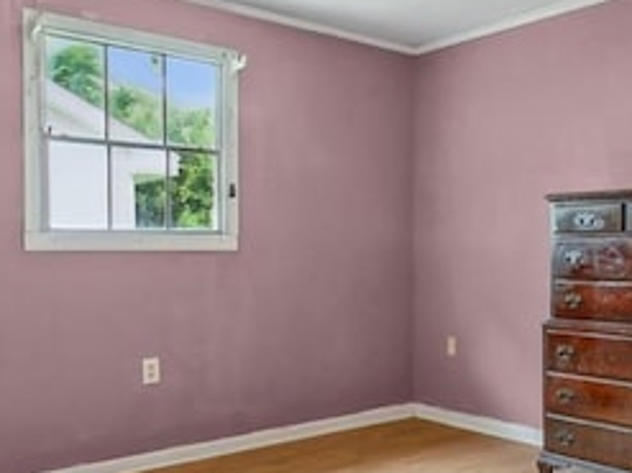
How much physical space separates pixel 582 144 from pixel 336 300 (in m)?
1.71

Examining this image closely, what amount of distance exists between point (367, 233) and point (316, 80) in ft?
3.17

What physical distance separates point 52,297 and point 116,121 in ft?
2.95

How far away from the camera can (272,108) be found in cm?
435

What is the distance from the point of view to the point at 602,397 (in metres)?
3.06

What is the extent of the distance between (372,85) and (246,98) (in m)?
0.87

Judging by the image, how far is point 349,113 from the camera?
4.63 meters

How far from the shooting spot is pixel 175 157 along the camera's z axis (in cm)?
406

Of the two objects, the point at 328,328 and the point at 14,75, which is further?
the point at 328,328

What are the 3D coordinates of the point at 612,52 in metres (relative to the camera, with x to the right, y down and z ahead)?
(1.51, -0.94, 3.62)

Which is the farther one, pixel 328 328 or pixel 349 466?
pixel 328 328

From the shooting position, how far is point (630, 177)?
3521mm

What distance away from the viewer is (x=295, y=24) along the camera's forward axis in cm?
442

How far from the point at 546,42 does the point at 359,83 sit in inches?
47.2

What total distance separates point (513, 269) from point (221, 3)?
84.0 inches

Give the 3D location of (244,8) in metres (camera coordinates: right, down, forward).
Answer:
(-0.35, -1.22, 4.23)

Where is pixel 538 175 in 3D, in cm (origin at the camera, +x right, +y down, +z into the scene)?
(125, -34, 404)

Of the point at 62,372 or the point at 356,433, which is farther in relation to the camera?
the point at 356,433

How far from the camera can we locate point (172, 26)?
4036 millimetres

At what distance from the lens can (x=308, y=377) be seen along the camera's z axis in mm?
4406

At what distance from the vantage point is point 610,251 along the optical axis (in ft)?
10.1
